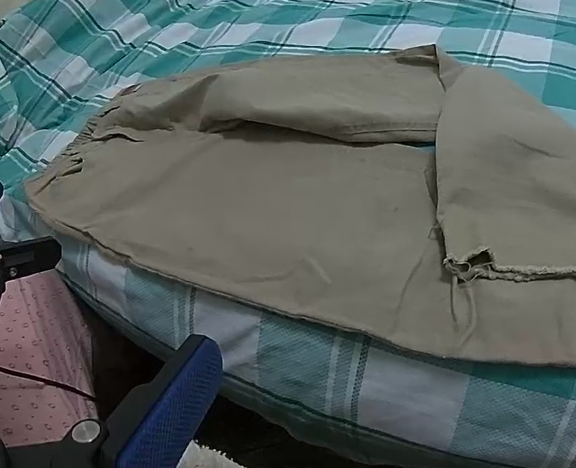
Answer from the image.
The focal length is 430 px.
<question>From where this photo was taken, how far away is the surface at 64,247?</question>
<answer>Measured from the camera, the surface at 64,247 is 50.5 cm away.</answer>
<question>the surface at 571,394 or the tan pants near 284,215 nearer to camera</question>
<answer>Weighing the surface at 571,394 against the tan pants near 284,215 for camera distance, the nearer is the surface at 571,394.</answer>
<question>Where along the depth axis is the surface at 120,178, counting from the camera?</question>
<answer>The estimated depth of the surface at 120,178 from the camera is 52.9 cm.</answer>
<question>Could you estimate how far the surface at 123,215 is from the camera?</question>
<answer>The surface at 123,215 lies at roughly 47.6 cm from the camera.</answer>
